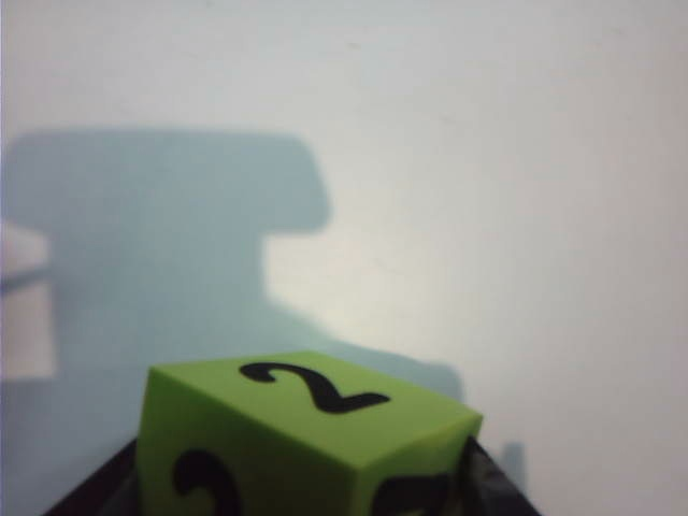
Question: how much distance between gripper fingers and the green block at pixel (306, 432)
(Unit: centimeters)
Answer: 2.7 centimeters

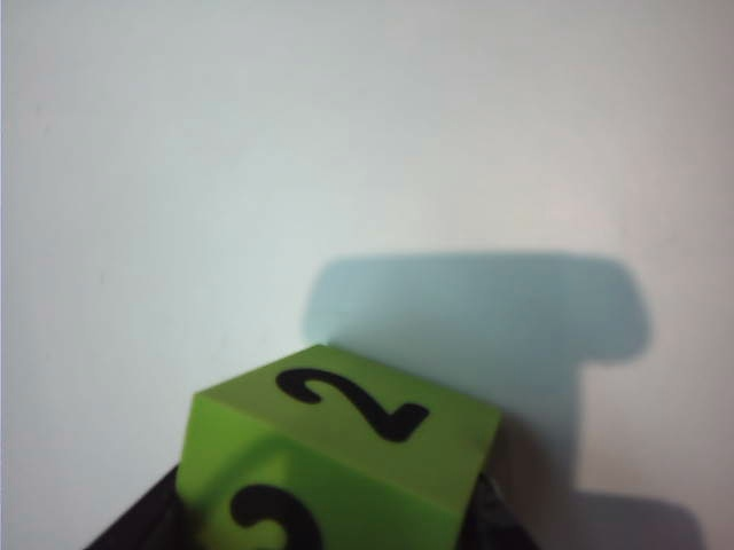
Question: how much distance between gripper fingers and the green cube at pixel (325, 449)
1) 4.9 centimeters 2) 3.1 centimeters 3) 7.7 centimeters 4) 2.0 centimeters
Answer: 4

